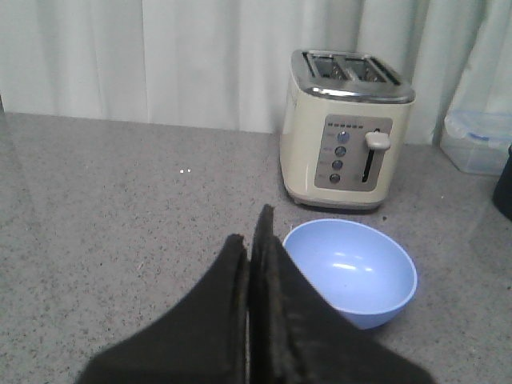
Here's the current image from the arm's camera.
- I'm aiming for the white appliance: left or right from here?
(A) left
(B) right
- B
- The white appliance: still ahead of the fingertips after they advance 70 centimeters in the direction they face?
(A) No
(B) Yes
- A
